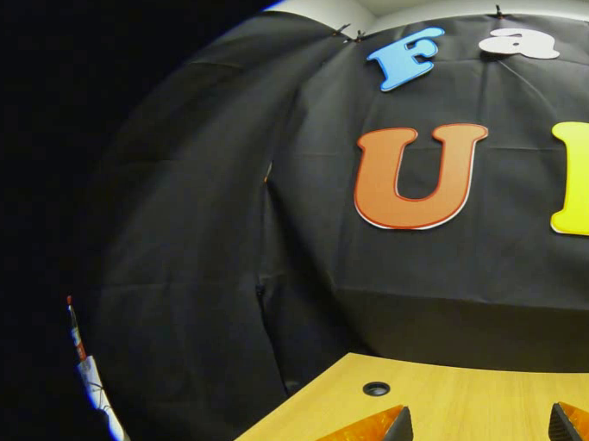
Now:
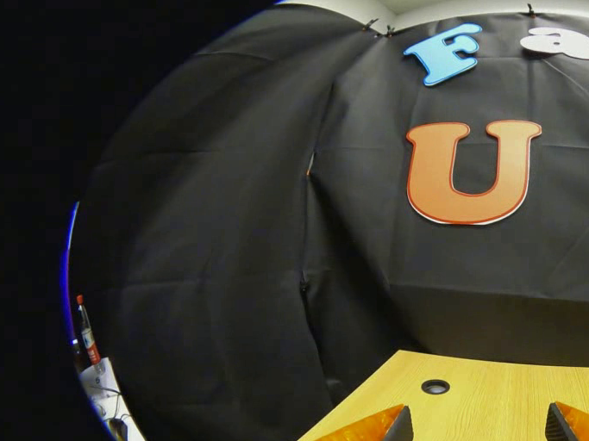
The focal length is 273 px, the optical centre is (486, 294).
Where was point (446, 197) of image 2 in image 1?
[389, 202]
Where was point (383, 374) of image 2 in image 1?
[329, 376]
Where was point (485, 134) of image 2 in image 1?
[432, 139]
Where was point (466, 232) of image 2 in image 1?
[408, 236]
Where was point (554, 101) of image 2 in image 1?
[504, 102]
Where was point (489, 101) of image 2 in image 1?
[440, 105]
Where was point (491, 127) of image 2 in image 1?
[437, 132]
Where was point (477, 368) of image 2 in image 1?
[420, 371]
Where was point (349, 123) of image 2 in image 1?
[307, 130]
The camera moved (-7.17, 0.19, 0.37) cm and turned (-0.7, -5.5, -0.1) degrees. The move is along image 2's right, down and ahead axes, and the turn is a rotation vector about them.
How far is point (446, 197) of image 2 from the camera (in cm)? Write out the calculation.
Match in image 1: (389, 202)
Lens distortion: too large to triangulate
Depth: about 55.9 cm
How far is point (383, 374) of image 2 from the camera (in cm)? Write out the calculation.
Match in image 1: (329, 376)
Lens distortion: too large to triangulate
Depth: about 51.7 cm
